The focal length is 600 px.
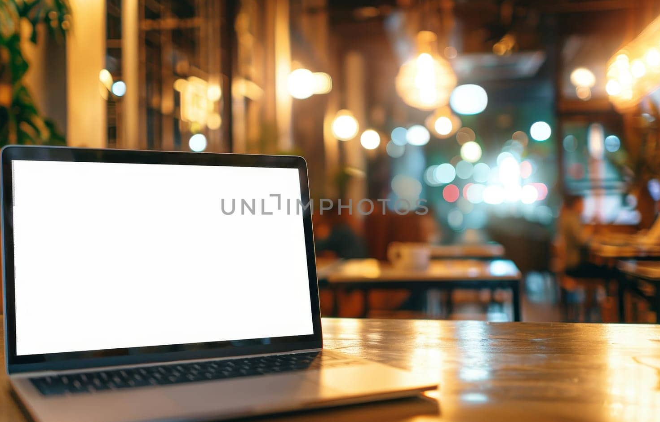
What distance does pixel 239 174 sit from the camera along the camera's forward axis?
0.87 meters

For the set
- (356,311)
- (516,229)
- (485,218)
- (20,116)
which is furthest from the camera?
(485,218)

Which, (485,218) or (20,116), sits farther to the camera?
(485,218)

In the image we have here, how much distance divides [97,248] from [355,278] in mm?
2226

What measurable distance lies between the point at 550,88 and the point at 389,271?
12534 mm

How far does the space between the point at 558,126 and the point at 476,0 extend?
2.69 meters

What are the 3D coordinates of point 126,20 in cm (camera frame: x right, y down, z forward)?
(-128, -119, 375)

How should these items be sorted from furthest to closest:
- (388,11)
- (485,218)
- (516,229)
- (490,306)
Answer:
(485,218) → (516,229) → (388,11) → (490,306)

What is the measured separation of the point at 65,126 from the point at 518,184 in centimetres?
1340

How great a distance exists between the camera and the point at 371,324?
1086mm

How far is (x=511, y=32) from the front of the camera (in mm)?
7676

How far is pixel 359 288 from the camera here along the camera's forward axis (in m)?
3.00

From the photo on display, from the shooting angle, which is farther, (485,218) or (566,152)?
(485,218)

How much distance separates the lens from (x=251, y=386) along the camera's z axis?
1.99ft

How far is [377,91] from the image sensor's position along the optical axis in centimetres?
1358

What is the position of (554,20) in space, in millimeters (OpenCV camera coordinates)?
(3681, -3114, 9902)

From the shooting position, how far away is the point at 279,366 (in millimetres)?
697

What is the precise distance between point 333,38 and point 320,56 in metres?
1.35

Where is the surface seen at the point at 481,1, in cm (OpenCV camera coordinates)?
(219, -303, 872)

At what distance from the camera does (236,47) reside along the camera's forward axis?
19.1 ft

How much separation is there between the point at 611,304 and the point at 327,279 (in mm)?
3346

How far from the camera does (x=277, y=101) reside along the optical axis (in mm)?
7245

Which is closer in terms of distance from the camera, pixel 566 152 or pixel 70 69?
pixel 70 69
